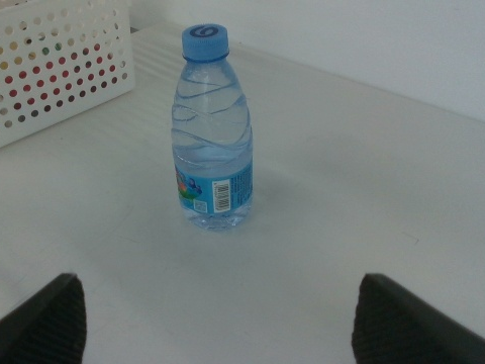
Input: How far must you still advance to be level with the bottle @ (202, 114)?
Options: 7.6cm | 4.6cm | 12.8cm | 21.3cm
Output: 21.3cm
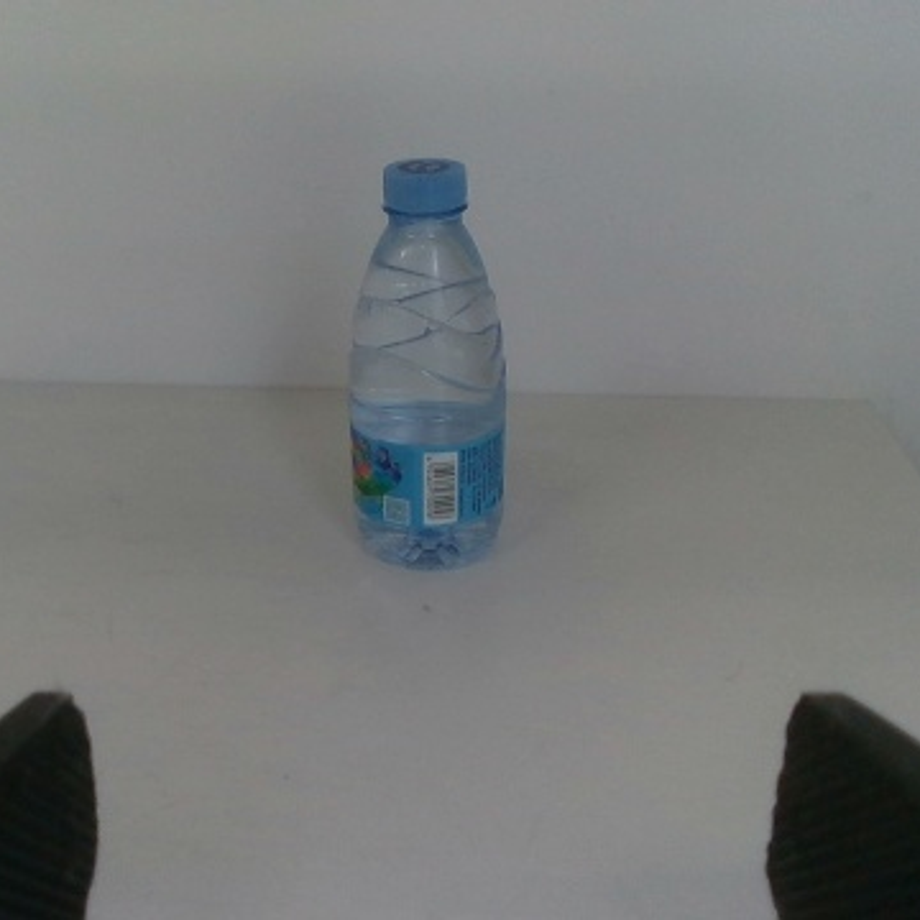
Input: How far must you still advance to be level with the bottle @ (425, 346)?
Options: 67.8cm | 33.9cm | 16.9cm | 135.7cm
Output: 33.9cm
